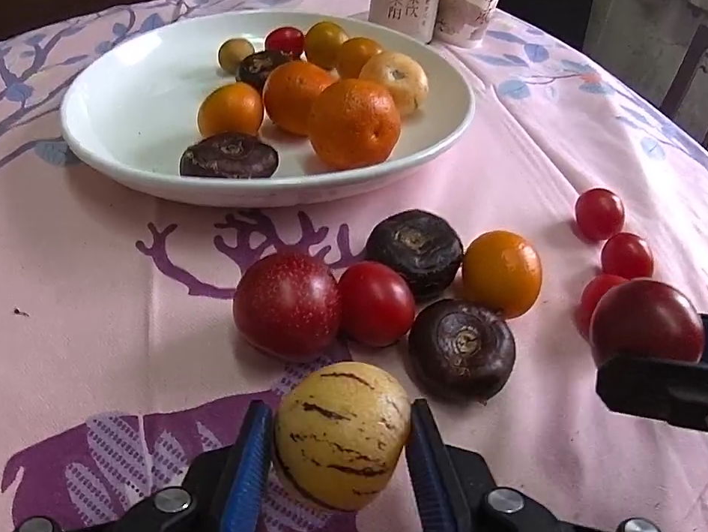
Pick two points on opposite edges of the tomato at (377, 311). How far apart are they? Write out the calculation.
True size ≈ 3.1 cm
Opposite edges: (374, 262), (380, 347)
Size in pixels = √((380 − 374)² + (347 − 262)²) = 85 px
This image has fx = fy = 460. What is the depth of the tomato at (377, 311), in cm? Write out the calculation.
Depth = focal length × true size / size in pixels = 460 × 3.1 / 85 = 16.8 cm
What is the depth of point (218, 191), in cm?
17.9
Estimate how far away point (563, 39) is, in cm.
120.4
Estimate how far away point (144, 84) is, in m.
0.281
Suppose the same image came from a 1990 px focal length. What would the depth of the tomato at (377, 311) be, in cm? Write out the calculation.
Depth = focal length × true size / size in pixels = 1990 × 3.1 / 85 = 72.6 cm
